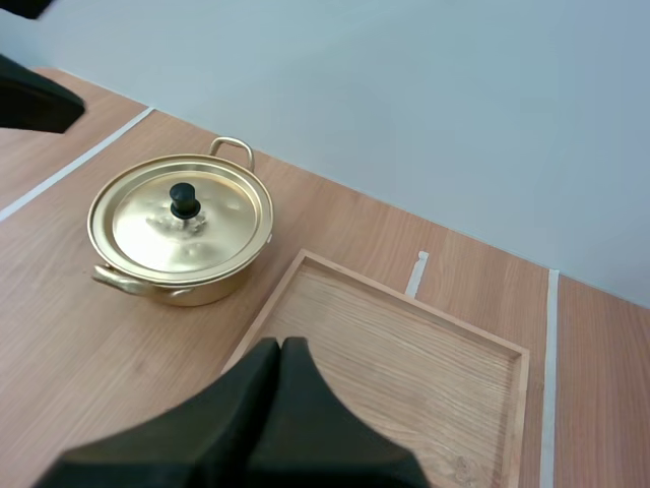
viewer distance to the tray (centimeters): 39.6
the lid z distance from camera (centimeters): 37.6
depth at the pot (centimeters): 34.8
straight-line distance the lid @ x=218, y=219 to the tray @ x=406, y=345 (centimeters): 22.3
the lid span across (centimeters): 16.8
